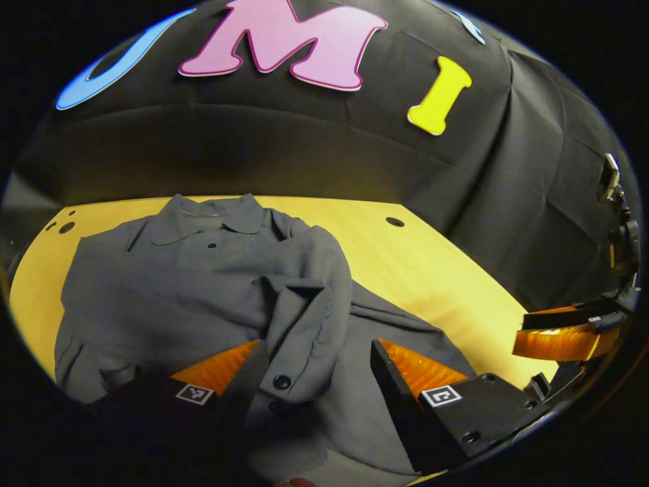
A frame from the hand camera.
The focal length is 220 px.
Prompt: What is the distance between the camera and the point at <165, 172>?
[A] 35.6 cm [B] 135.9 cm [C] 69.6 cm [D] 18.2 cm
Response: [A] 35.6 cm

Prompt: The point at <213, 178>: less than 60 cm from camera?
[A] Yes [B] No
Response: [A] Yes

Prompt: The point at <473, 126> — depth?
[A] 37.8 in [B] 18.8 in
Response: [B] 18.8 in

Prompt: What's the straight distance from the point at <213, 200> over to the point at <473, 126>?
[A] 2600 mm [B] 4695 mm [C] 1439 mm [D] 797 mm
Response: [D] 797 mm

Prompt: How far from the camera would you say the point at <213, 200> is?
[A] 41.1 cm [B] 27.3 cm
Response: [A] 41.1 cm

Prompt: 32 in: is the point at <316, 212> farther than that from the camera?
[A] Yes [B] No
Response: [B] No

